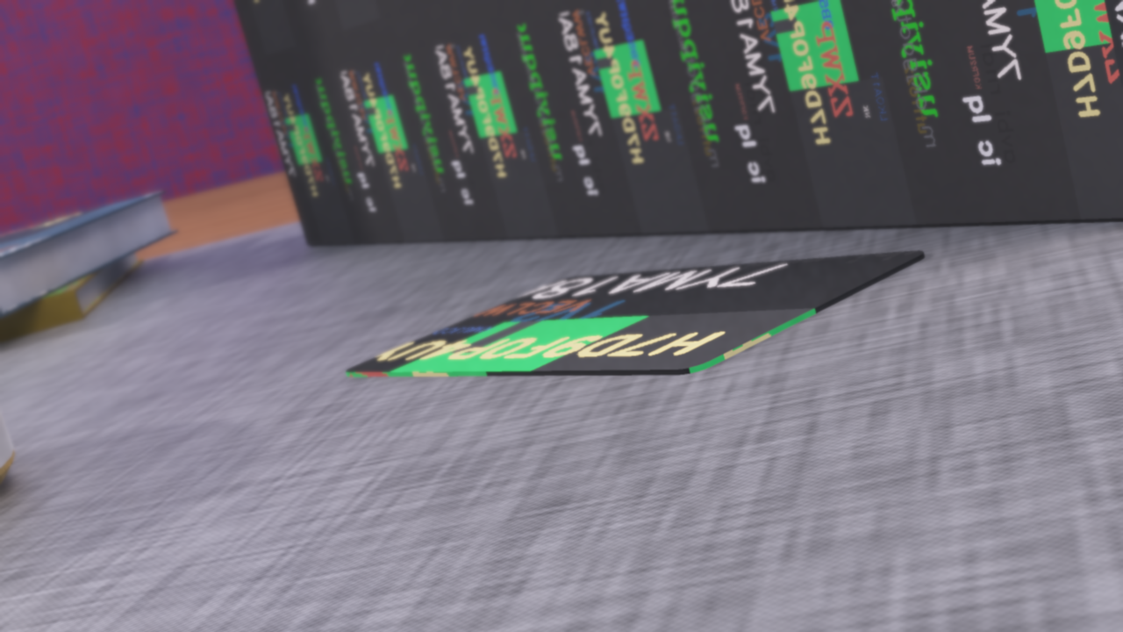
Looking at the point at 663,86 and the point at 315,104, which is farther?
the point at 315,104

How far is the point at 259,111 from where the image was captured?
0.983m

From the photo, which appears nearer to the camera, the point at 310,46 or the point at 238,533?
the point at 238,533

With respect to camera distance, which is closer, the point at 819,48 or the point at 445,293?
the point at 819,48

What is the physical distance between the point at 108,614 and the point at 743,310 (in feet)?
0.339

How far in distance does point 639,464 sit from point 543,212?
7.72 inches

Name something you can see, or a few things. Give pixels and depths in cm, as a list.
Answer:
- card (638, 319): 25.3 cm

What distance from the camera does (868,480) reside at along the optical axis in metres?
0.154

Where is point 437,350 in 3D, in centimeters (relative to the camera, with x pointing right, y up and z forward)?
(-2.1, -0.6, 27.3)

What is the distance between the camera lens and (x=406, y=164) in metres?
0.424

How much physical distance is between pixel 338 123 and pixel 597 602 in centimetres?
32.6

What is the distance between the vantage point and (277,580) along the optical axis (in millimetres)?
174

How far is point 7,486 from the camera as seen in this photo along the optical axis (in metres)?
0.263

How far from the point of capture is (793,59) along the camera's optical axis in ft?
0.920

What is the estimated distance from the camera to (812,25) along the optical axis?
273 millimetres

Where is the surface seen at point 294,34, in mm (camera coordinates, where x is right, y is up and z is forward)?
(-75, 79, 458)

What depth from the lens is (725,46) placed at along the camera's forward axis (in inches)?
11.63

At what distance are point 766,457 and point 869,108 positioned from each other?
11.4 cm
